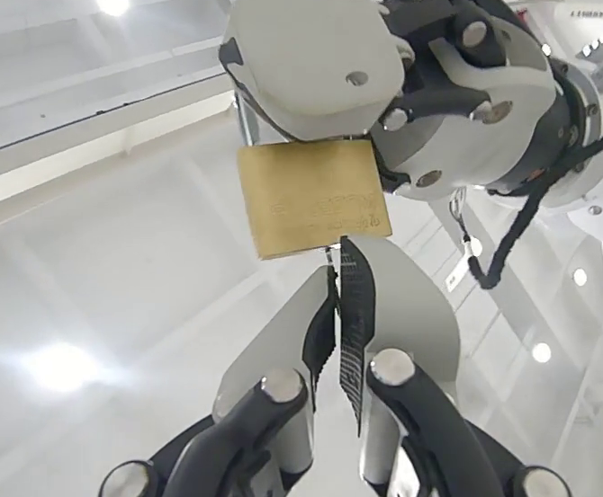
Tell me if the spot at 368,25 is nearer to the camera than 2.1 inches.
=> No
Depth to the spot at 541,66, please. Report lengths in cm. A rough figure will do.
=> 15 centimetres
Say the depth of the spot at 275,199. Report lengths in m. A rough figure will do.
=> 0.12 metres
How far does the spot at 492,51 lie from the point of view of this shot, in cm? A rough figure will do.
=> 14 centimetres
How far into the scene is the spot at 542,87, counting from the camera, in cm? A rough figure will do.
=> 15 centimetres
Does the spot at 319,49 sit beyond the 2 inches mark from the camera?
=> Yes
